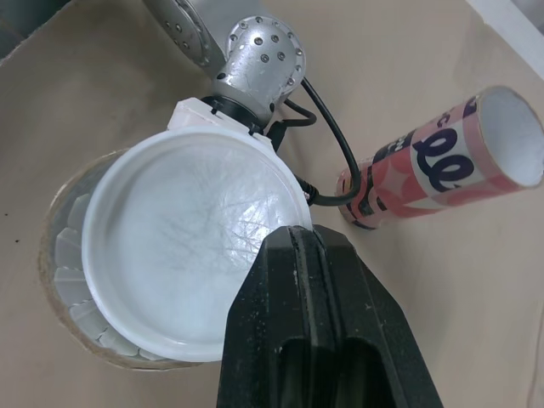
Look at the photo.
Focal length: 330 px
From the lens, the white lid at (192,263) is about 10.6 cm away.
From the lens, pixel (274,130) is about 23.6 cm away.
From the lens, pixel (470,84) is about 43.1 cm away.
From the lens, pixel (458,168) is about 19.9 cm away.
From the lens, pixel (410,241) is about 32.2 cm away.
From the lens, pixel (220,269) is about 10.8 cm away.
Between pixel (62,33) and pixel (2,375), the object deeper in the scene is pixel (62,33).
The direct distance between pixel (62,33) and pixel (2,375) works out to 21.1 cm.
